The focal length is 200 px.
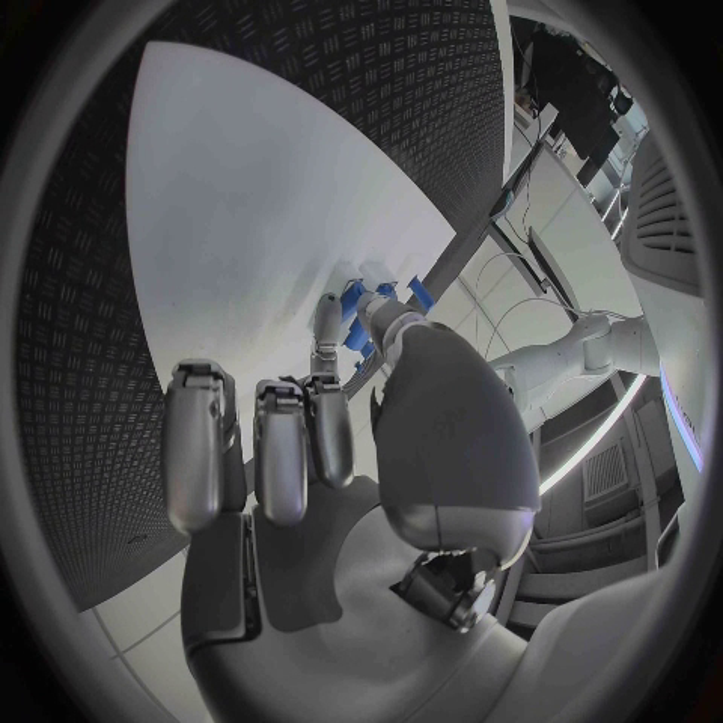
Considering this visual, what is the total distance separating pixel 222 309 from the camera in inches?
3.14

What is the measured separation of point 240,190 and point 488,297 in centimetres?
161.0

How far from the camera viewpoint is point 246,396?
0.156 meters

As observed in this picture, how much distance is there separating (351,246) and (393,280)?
2.44 inches

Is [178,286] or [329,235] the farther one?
[329,235]

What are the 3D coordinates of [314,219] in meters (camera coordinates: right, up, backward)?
(-0.019, 0.054, -0.086)

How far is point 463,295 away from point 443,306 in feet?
0.556

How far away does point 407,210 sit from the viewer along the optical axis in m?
0.139

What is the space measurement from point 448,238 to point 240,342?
307 millimetres

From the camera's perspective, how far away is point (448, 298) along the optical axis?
145.5 cm

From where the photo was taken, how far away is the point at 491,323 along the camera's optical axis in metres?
1.310

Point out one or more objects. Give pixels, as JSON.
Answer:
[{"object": "small blue peg", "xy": [350, 306]}]

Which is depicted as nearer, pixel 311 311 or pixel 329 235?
pixel 329 235

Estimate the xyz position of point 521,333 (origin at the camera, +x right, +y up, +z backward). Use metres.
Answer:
(1.212, 0.160, -1.189)

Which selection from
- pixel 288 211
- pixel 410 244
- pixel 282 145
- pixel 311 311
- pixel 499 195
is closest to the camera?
pixel 282 145

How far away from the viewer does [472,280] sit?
129.7cm

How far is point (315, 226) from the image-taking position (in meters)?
0.090

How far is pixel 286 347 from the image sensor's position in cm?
15.2
